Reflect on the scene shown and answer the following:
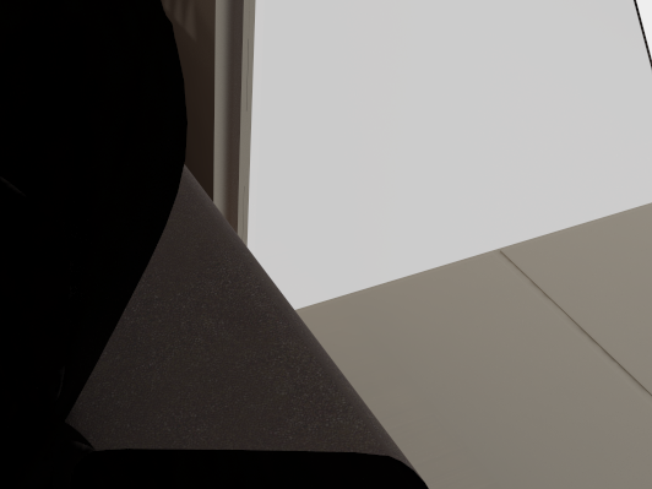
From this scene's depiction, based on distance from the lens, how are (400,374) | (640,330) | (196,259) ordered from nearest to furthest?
(640,330), (196,259), (400,374)

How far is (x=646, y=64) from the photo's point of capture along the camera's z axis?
90 centimetres

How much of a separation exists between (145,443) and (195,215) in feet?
1.02

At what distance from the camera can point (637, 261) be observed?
967 millimetres

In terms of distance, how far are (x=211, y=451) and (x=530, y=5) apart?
28.6 inches

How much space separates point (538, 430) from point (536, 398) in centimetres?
4

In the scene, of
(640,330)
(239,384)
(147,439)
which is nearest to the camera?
(147,439)

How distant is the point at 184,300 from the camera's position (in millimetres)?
1004

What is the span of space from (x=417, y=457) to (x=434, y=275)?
0.29 meters

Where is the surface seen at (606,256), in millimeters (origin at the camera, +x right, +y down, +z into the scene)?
(249, 11, 1001)

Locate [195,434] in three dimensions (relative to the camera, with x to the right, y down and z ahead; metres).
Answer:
(-0.11, 0.15, 0.88)

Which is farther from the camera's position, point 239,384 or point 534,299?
point 534,299

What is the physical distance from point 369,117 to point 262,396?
50 cm

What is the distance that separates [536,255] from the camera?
1093mm

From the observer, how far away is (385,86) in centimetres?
127

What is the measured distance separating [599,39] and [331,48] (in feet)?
1.58

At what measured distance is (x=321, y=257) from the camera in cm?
154

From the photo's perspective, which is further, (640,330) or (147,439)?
(640,330)

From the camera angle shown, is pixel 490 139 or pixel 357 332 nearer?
pixel 490 139

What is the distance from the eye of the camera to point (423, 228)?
4.17 feet

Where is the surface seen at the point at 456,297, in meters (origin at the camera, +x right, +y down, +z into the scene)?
(0.15, 0.06, 1.25)

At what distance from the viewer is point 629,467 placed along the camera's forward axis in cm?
105

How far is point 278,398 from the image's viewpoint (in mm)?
916
